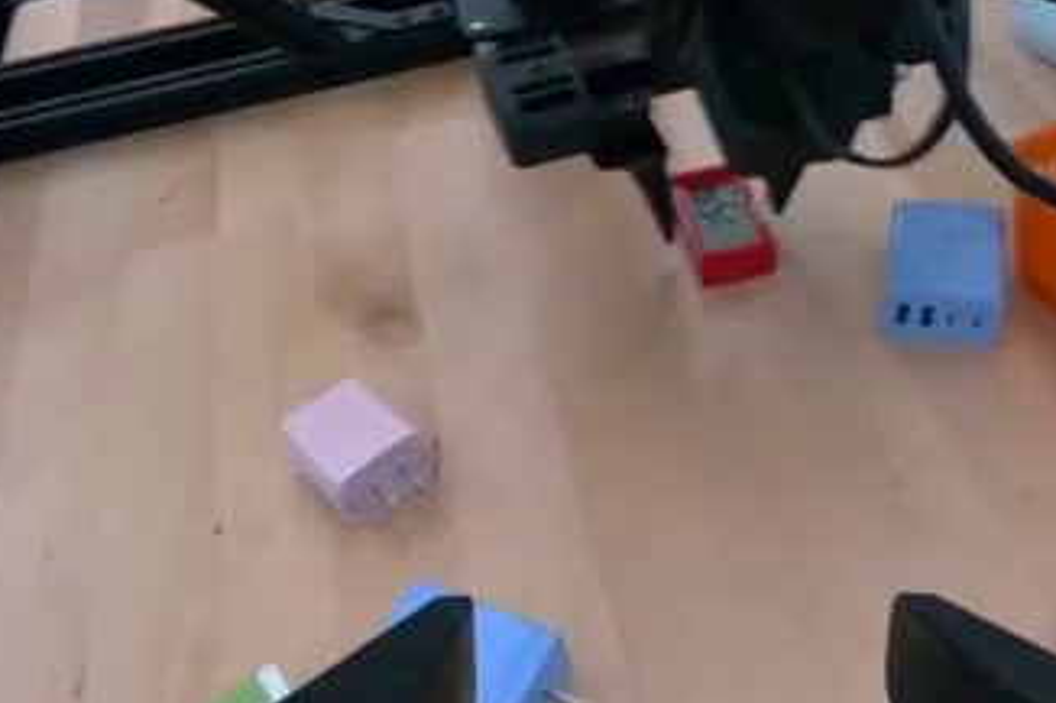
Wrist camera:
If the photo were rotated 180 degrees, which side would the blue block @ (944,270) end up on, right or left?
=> Left
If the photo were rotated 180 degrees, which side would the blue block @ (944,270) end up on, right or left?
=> Left
